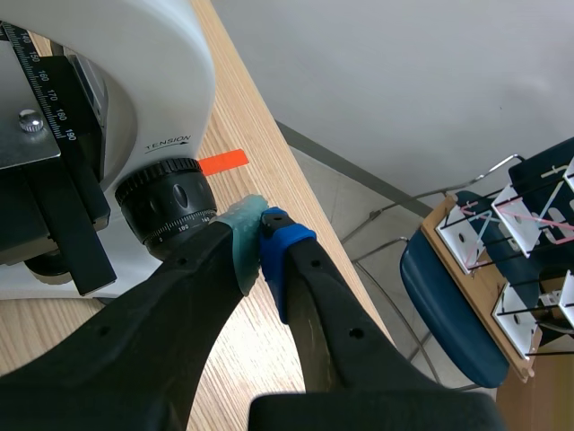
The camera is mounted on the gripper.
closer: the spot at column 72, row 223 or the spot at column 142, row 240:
spot at column 72, row 223
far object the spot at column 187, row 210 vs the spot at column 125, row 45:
spot at column 187, row 210
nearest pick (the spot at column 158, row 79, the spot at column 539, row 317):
spot at column 158, row 79
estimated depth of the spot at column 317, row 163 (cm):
151.4
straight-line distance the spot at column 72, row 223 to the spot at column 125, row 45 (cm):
7.3
